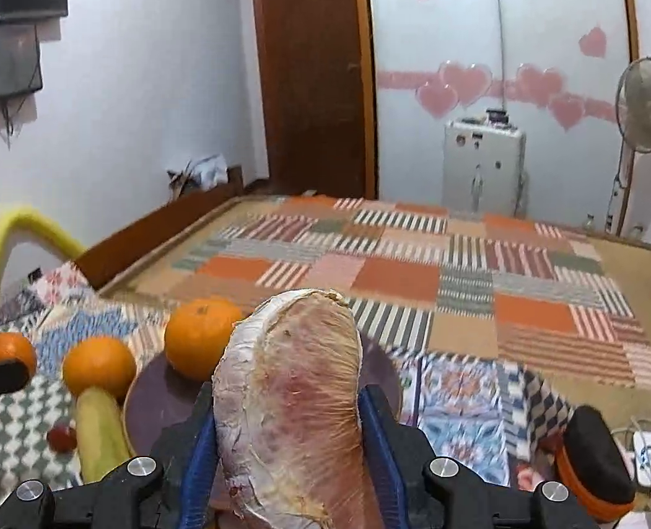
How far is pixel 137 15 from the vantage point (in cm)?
147.9

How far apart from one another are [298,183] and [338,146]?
1.449 ft

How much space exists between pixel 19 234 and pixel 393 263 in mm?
1272

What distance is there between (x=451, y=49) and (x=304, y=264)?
61.37 inches

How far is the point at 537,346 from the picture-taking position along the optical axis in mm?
598

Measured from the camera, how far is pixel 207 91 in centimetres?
218.5

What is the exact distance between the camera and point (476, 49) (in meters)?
1.660

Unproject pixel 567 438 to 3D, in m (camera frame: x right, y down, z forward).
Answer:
(0.269, 0.178, 0.325)

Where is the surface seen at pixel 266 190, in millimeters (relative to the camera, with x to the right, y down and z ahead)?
(-453, -585, 2959)

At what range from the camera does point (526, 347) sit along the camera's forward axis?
23.55 inches

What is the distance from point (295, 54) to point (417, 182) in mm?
1348

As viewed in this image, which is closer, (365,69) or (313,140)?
(365,69)

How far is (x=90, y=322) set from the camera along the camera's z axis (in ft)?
1.241

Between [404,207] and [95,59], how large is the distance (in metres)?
1.459

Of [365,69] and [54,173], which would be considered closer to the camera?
[54,173]

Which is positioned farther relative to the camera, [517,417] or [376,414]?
[517,417]

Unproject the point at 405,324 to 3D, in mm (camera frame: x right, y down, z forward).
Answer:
(145, 106, 675)

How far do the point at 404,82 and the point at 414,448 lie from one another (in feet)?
6.878

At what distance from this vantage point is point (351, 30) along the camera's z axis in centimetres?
230.2

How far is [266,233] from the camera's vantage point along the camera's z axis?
3.633ft

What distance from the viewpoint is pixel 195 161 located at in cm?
191.4

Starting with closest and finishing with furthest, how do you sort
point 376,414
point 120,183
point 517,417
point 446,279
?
1. point 376,414
2. point 517,417
3. point 446,279
4. point 120,183

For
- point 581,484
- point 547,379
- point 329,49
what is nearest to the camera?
point 581,484
